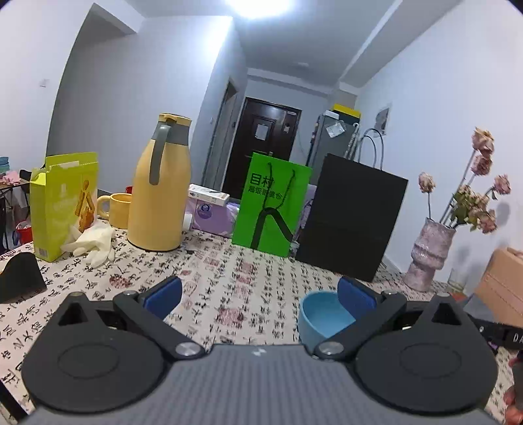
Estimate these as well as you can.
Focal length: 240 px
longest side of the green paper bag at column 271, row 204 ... 27 cm.
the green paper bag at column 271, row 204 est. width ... 18 cm.
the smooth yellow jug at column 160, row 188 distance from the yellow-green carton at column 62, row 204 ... 22 cm.
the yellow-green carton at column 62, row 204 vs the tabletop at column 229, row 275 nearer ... The yellow-green carton.
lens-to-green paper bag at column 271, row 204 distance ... 69 cm.
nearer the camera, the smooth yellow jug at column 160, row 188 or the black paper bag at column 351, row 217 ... The smooth yellow jug.
